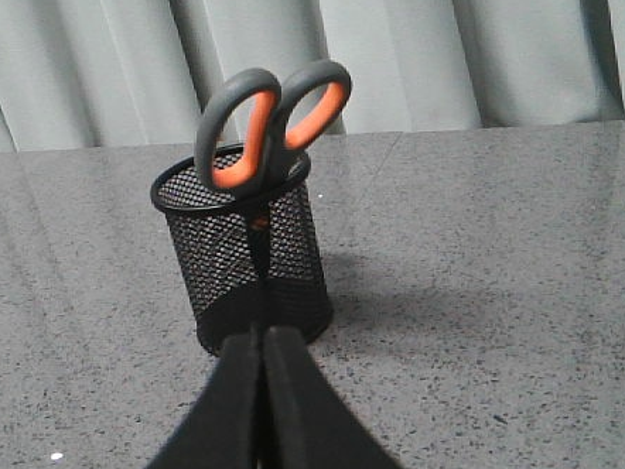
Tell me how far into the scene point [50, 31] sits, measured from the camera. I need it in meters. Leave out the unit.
0.756
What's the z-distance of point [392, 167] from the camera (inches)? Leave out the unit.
22.9
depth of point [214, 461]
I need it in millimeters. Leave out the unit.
76
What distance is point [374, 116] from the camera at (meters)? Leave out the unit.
0.671
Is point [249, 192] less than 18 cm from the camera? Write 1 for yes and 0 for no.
0
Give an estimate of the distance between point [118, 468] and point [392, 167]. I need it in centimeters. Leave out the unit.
34.3
